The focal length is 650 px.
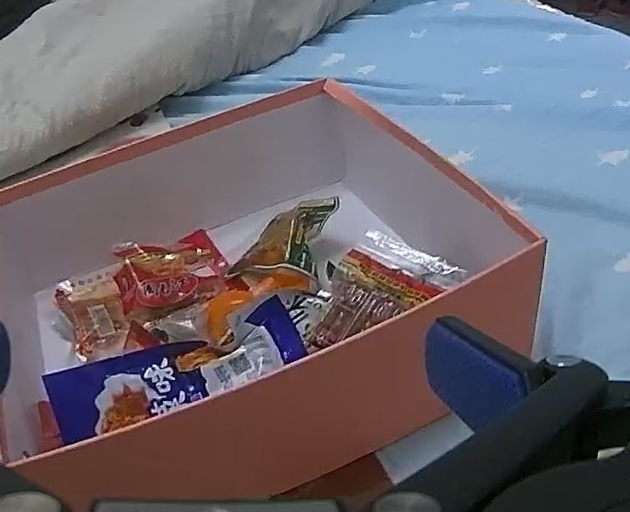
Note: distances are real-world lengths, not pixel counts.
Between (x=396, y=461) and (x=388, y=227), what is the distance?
0.247m

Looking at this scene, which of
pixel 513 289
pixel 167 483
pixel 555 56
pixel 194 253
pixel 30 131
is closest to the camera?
pixel 167 483

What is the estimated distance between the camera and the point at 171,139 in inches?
22.11

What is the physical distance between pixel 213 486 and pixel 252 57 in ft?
2.111

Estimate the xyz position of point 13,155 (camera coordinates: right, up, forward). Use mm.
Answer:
(-358, 115, 711)

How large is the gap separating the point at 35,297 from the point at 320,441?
0.339 metres

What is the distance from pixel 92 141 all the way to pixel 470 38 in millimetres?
546

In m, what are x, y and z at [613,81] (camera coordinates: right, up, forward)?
(0.389, 0.207, 0.751)

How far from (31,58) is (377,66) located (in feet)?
1.573

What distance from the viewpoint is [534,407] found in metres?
0.082

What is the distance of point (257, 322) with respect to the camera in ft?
1.436

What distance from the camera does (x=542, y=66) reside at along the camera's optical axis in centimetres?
80.4

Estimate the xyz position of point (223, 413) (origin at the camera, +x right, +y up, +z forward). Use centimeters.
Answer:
(-4.5, -8.2, 32.9)

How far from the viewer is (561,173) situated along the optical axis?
2.018 ft

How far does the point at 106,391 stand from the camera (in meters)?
0.407

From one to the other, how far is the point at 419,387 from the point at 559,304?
0.168 meters

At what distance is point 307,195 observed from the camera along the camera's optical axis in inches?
25.63

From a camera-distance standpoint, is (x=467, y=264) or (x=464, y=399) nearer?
(x=464, y=399)

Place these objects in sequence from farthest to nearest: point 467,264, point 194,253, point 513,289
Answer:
point 194,253 → point 467,264 → point 513,289

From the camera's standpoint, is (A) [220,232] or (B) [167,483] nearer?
(B) [167,483]

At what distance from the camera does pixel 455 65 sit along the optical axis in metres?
0.822

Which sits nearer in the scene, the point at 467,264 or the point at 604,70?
the point at 467,264

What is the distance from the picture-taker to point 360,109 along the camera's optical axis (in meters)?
0.549
